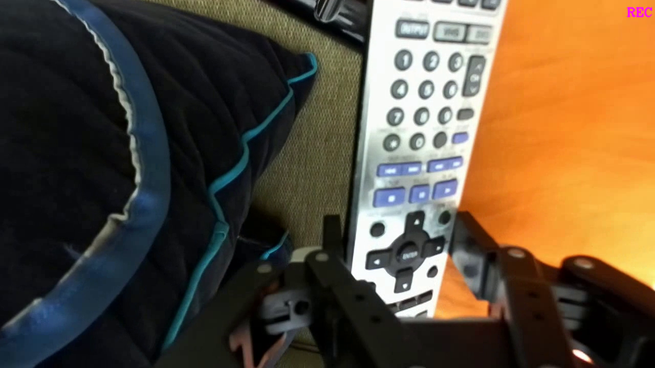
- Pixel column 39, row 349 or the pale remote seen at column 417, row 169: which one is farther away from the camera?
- the pale remote seen at column 417, row 169
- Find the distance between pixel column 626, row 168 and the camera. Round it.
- 18cm
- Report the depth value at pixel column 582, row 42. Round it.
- 18cm
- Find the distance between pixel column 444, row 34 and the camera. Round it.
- 13cm
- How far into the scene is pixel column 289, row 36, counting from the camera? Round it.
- 35cm
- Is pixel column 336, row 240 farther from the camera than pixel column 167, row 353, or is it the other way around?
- pixel column 336, row 240
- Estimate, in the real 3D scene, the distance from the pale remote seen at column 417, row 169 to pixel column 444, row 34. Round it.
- 5cm
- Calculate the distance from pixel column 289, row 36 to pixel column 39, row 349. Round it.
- 31cm
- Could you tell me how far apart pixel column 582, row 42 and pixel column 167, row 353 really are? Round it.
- 22cm
